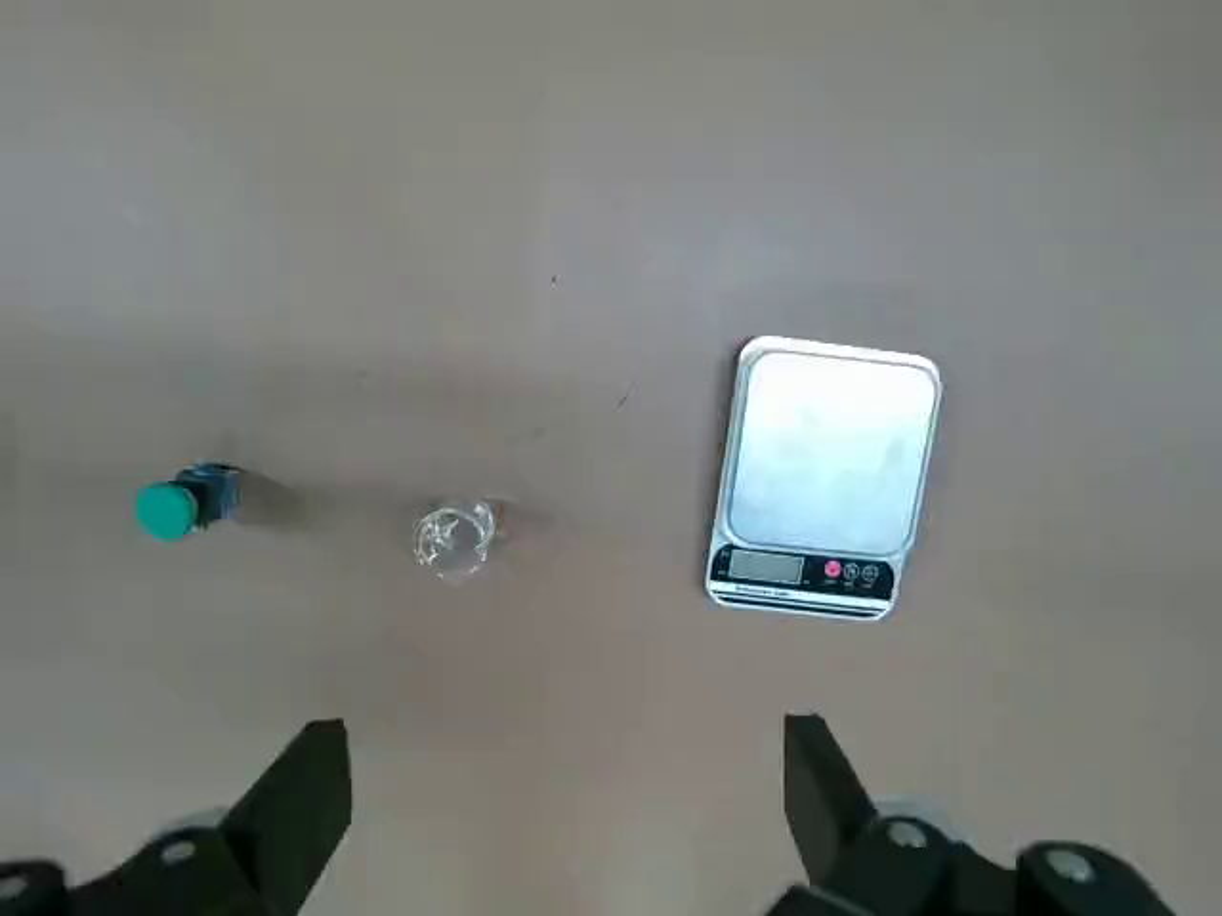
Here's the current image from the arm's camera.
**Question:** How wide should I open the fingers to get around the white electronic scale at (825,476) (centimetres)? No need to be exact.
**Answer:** about 15 centimetres

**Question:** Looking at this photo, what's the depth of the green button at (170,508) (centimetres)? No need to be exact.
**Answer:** about 48 centimetres

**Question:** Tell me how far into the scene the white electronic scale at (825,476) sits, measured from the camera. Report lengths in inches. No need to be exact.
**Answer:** about 21 inches

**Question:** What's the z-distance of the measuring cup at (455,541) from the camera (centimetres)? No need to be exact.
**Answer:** about 57 centimetres

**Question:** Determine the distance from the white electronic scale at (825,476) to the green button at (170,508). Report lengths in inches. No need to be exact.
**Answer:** about 18 inches

